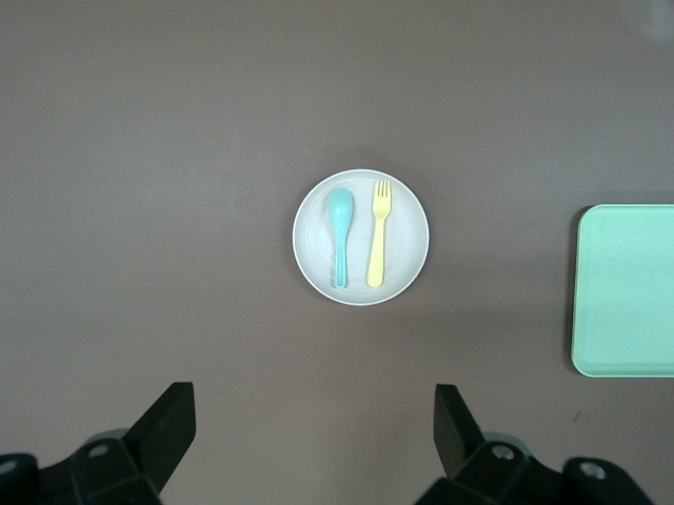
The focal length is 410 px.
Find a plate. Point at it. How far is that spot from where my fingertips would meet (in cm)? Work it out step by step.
Where the fingertips would meet: at (314, 411), depth ~ 16.4 cm
Plate: at (411, 237), depth ~ 61.1 cm
Ahead = object depth - fingertip depth = 61.1 - 16.4 = 44.7 cm
Right of the fingertips ~ 11.6 cm
Down from the fingertips ~ -9.2 cm
Distance = sqrt(ahead**2 + right**2 + down**2) = sqrt(44.7**2 + 11.6**2 + (-9.2)**2) = 47.1 cm
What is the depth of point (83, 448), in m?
0.105
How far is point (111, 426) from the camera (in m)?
0.644
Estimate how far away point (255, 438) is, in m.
0.645
